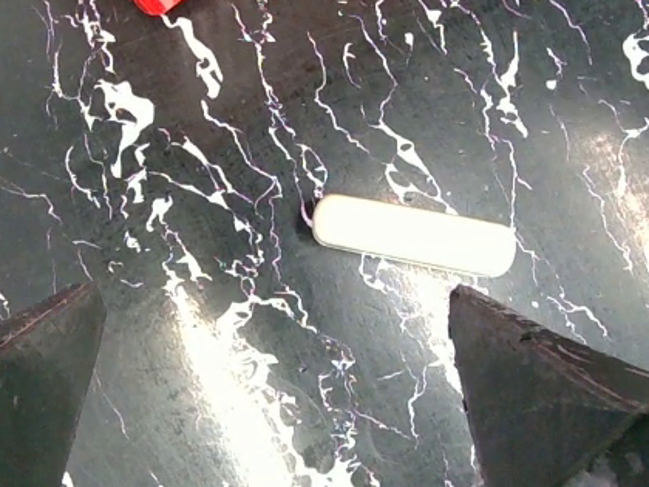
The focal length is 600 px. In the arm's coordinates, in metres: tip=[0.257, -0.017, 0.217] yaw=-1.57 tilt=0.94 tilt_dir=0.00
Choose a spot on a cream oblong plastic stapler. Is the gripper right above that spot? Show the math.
Cream oblong plastic stapler: pixel (349, 223)
Spot straight below the gripper: (271, 279)
Gap right in the picture ≈ 0.040 m
Gap up in the picture ≈ 0.030 m
Picture right, in the arm's axes = (cos(yaw), sin(yaw)) = (cos(-1.57), sin(-1.57)) = (0.001, -1.000)
Picture up, in the arm's axes = (-sin(yaw), cos(yaw)) = (1.000, 0.001)
Move = gap right × picture right + gap up × picture up = 0.040 × (0.001, -1.000) + 0.030 × (1.000, 0.001) = (0.030, -0.040) m
Goal = tip + move = (0.257, -0.017) + (0.030, -0.040) = (0.287, -0.057) m
Distance to move = √(0.030² + (-0.040)²) = 0.050 m
Lined up (within 0.02 m)? 0.050 ≥ 0.02, so no
